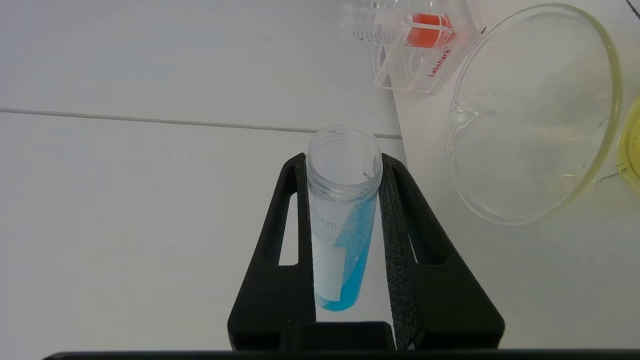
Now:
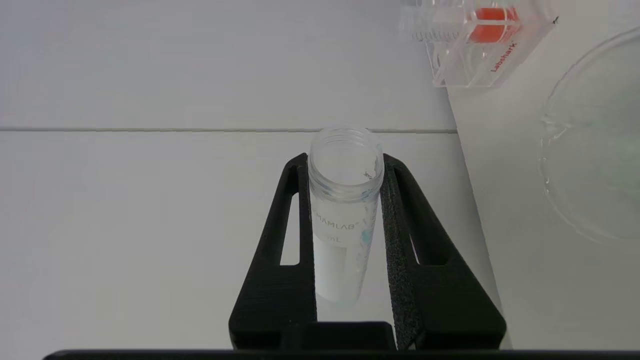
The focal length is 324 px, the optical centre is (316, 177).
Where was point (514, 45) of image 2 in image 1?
[448, 51]
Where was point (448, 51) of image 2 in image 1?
[388, 52]
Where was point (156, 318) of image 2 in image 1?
[70, 317]
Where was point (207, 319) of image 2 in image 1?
[129, 318]
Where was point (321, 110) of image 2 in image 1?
[270, 108]
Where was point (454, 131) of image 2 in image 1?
[398, 136]
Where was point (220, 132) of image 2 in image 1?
[162, 123]
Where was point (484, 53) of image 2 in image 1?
[422, 58]
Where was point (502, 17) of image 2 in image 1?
[437, 23]
